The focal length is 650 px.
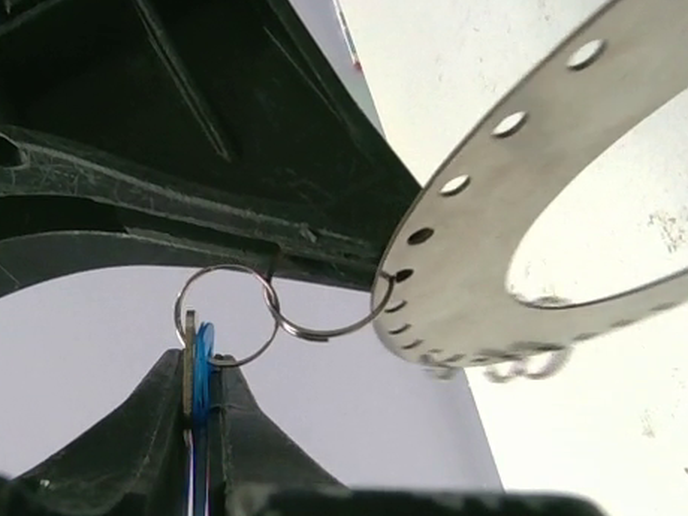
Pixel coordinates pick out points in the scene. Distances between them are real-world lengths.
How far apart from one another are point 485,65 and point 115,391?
48.5 cm

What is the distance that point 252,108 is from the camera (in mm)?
122

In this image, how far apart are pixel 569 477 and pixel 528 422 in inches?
2.42

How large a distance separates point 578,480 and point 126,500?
0.560m

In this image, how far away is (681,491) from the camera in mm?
445

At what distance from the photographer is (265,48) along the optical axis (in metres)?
0.128

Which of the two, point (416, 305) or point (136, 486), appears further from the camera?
point (416, 305)

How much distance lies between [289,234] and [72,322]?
2.150 feet

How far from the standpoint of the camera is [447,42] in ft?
2.030

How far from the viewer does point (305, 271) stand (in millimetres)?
123

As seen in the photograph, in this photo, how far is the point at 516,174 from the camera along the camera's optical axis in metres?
0.099

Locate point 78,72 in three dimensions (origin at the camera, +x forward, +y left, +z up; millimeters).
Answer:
(131, 56, 39)

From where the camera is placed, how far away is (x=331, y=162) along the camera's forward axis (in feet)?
0.372

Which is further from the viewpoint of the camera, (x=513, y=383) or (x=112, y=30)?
(x=513, y=383)

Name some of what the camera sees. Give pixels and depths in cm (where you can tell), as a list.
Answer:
- blue-headed key (199, 359): 12.0 cm
- keyring (332, 334)

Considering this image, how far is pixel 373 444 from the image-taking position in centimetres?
72.1

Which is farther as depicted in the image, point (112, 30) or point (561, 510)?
point (112, 30)

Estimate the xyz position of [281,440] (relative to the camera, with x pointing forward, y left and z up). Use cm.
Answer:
(9.1, 0.9, -2.6)
